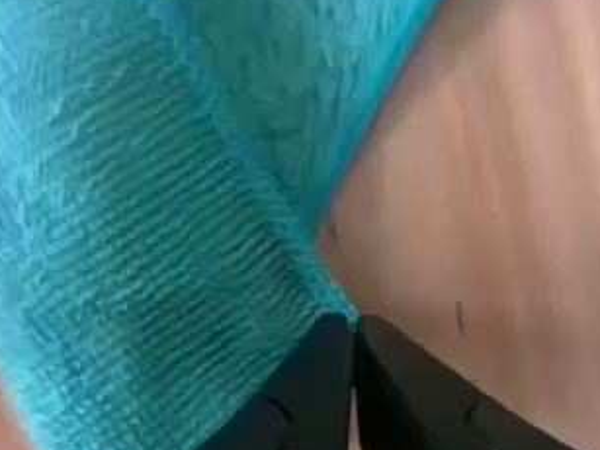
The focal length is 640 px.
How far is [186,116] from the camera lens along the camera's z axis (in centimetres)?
11.4

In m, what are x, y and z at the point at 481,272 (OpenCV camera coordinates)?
(0.032, 0.009, 0.112)

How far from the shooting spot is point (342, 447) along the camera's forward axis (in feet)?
0.20

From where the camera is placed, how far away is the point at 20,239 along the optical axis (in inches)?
4.64

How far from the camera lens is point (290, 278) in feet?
0.37

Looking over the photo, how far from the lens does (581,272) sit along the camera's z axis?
0.11m

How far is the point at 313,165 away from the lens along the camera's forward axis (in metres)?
0.12

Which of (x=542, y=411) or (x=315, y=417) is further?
(x=542, y=411)

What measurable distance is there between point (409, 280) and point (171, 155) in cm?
4.8

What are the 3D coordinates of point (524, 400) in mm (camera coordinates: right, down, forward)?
(40, 31, 112)

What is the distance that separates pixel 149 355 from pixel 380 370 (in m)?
0.05

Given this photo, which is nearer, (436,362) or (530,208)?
(436,362)

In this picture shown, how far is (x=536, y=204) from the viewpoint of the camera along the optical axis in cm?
11.1

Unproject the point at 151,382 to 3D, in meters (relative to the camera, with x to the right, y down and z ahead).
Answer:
(-0.027, 0.029, 0.116)

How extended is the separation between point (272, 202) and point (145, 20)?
0.04m

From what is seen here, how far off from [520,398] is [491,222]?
0.03 metres

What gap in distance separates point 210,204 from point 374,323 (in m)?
0.04

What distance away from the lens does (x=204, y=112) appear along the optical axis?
0.11m

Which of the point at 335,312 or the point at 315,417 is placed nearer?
the point at 315,417

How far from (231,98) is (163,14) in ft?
0.06

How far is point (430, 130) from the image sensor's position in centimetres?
11.3
